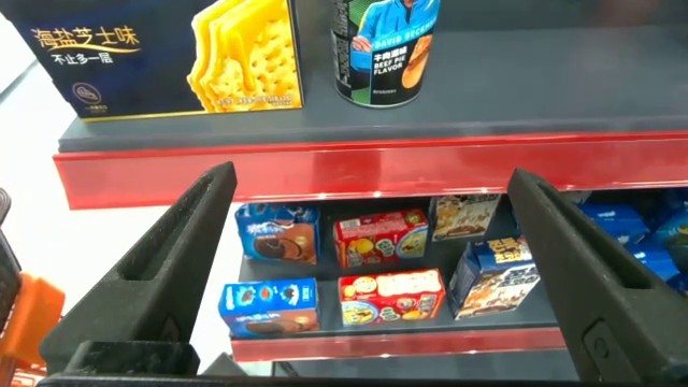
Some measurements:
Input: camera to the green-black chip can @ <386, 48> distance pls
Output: It's 21.8 cm away.
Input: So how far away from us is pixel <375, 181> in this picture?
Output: About 24.4 cm.
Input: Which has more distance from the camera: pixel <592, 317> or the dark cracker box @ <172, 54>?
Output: The dark cracker box @ <172, 54> is farther.
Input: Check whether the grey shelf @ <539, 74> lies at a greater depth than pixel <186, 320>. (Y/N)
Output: Y
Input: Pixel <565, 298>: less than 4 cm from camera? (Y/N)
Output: N
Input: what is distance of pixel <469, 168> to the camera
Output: 24.2 cm or so.
